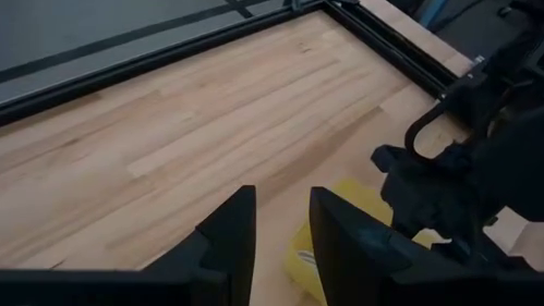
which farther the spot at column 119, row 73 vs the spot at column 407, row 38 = spot at column 407, row 38
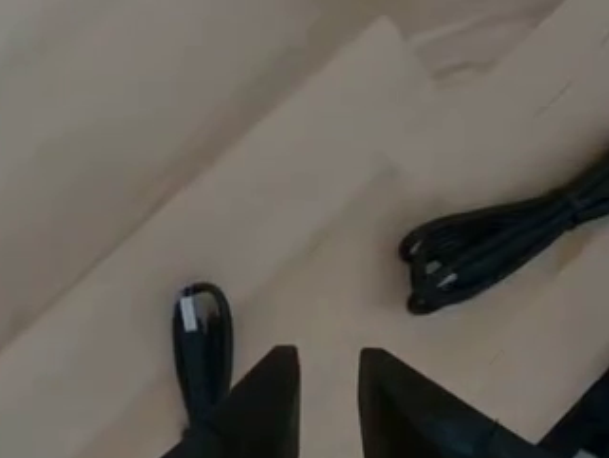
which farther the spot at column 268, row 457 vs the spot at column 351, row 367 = spot at column 351, row 367
